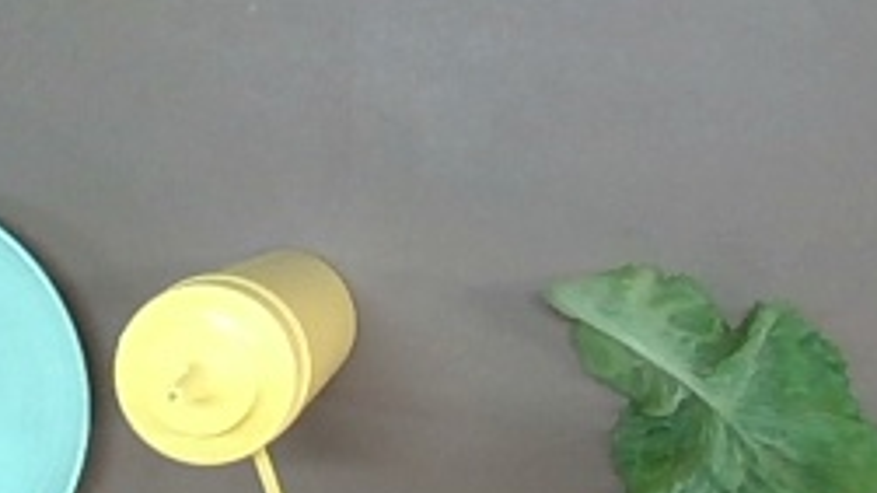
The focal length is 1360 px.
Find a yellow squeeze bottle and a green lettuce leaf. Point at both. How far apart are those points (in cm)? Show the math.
Yellow squeeze bottle: at (225, 358), depth ~ 44.5 cm
Green lettuce leaf: at (752, 452), depth ~ 59.6 cm
Gap across the image ~ 21.0 cm
Depth gap = 59.6 - 44.5 = 15.1 cm
Distance = sqrt(gap across the image**2 + depth gap**2) = sqrt(21.0**2 + 15.1**2) = 25.9 cm
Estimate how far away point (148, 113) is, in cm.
61.0
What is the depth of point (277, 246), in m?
0.612
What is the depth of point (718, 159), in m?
0.605
